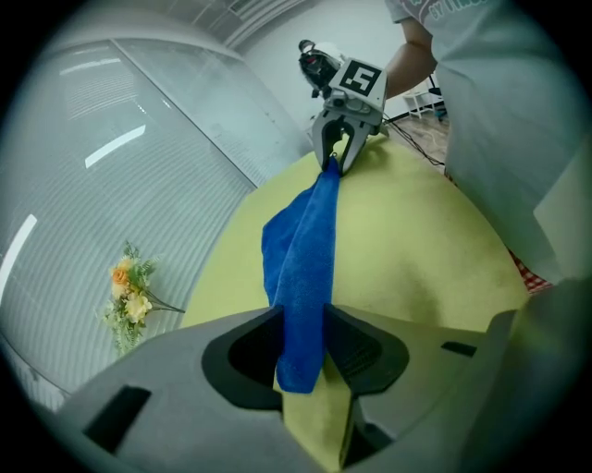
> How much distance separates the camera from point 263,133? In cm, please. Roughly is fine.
Roughly 105 cm.
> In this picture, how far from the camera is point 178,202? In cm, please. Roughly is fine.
Close to 40 cm.
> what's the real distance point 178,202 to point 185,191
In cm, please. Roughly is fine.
Looks like 6 cm.
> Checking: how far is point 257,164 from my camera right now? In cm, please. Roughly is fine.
Approximately 85 cm.
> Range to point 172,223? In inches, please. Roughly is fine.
15 in.
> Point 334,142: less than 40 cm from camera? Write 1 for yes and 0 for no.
1
